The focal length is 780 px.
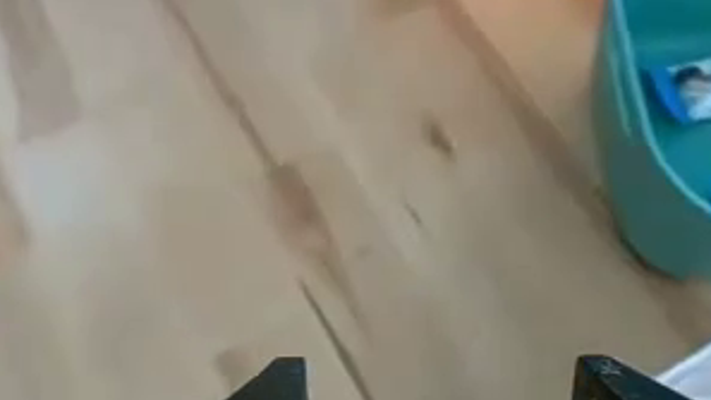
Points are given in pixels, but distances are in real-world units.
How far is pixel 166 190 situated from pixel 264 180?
4.2 cm

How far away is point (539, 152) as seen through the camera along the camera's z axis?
33.9 centimetres

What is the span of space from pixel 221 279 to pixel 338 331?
0.173ft

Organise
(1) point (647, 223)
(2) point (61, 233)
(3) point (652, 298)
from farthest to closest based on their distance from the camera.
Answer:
(2) point (61, 233), (3) point (652, 298), (1) point (647, 223)

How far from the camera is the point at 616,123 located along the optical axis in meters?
0.29

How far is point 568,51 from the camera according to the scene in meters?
0.36

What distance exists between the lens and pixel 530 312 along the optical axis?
0.30m

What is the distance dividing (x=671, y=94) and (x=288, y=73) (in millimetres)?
169

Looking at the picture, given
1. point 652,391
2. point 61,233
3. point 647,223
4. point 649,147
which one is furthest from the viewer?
point 61,233

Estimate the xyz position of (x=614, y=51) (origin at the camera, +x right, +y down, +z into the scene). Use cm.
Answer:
(9.5, -5.4, 28.8)

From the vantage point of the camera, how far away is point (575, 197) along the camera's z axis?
0.33m

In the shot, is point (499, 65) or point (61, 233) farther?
point (499, 65)

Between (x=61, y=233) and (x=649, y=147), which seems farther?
(x=61, y=233)

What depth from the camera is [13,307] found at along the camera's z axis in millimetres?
313

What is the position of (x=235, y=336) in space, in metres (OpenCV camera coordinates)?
(-0.047, 0.053, 0.304)

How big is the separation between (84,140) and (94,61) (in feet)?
0.14

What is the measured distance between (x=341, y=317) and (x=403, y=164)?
7.4 centimetres

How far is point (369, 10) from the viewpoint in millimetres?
377

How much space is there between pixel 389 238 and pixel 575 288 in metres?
0.08

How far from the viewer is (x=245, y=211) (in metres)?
0.33

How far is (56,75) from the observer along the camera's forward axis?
0.36m

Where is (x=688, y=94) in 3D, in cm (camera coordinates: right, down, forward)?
(14.4, -4.5, 33.5)

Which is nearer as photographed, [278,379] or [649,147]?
[278,379]
